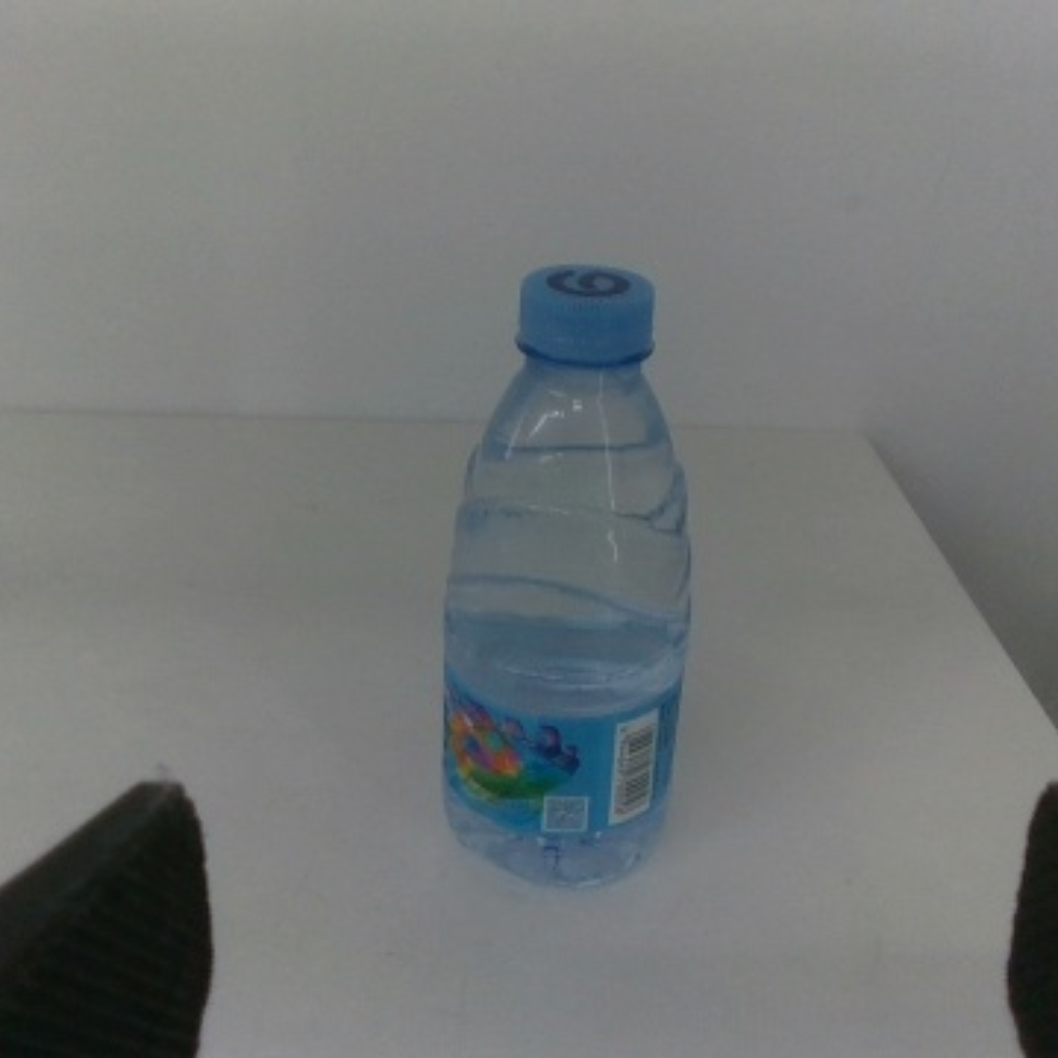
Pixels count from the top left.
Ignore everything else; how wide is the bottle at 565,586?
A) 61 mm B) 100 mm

A

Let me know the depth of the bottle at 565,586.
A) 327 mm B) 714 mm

A

